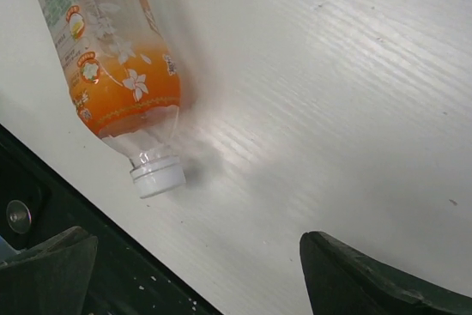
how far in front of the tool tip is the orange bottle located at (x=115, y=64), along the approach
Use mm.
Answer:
91 millimeters
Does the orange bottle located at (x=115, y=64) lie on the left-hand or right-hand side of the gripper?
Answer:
left
